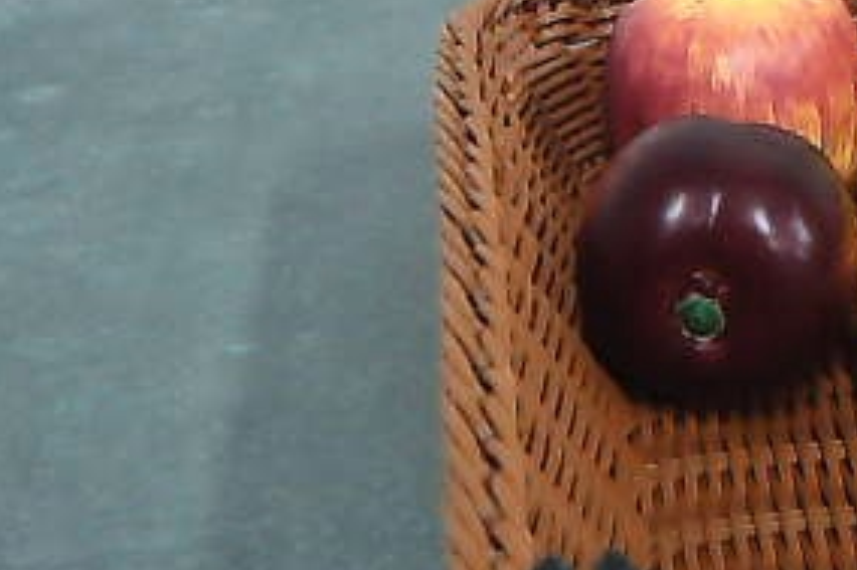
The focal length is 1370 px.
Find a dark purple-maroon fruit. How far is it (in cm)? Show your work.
Location: (719, 242)
Endpoints: (718, 122), (718, 396)
Span in the image = 396 − 122 = 274 px
Actual span ≈ 6.1 cm
Depth = focal length × actual span / span in the image = 1370 × 6.1 / 274 = 30.5 cm
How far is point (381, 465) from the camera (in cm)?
32.5
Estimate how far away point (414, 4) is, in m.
0.570
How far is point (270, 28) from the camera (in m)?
0.560
